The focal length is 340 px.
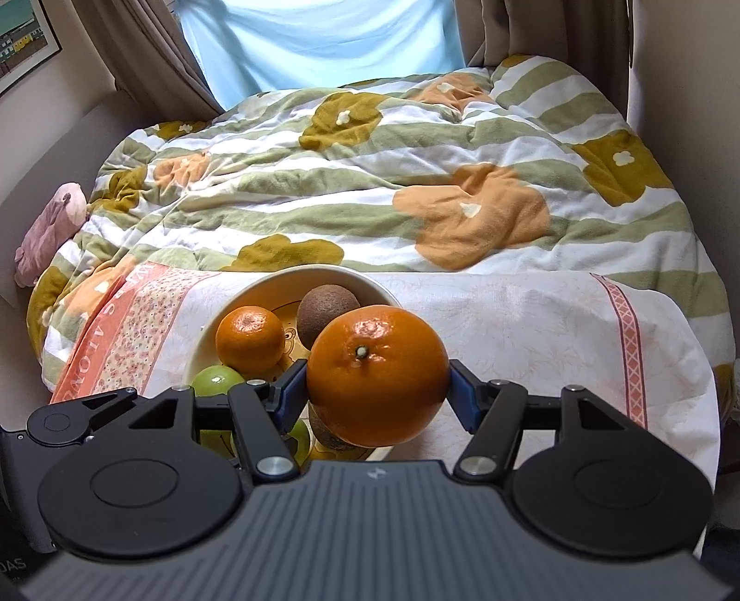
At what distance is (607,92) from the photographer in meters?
0.874

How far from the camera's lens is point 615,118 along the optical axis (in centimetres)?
61.5

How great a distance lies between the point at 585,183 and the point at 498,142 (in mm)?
202

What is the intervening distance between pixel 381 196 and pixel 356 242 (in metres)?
0.111

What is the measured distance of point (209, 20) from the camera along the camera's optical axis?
1.063 meters

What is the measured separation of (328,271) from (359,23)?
1.280 m

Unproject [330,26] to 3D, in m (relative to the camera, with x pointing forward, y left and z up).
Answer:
(1.094, 0.176, 1.036)

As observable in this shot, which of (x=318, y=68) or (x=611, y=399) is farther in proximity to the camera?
(x=318, y=68)

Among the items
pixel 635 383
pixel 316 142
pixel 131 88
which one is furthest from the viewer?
pixel 131 88

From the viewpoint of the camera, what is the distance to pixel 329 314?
251mm

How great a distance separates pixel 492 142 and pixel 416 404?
2.230 feet

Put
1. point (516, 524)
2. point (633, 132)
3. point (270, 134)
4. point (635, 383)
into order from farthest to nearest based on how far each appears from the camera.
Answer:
point (270, 134)
point (633, 132)
point (635, 383)
point (516, 524)

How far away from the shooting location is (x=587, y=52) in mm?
796

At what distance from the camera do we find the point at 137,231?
88.3cm

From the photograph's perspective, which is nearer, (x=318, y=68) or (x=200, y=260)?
(x=200, y=260)

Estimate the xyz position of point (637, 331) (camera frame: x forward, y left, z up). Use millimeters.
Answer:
(213, -207, -38)

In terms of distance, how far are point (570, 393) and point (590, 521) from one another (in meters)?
0.052

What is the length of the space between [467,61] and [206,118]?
1.172m

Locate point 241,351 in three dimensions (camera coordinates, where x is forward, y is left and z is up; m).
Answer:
(0.249, 0.103, -0.052)

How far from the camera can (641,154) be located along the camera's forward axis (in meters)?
0.531

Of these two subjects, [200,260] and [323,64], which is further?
[323,64]

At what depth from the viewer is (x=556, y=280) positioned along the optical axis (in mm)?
280

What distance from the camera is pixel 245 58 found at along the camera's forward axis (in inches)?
48.33
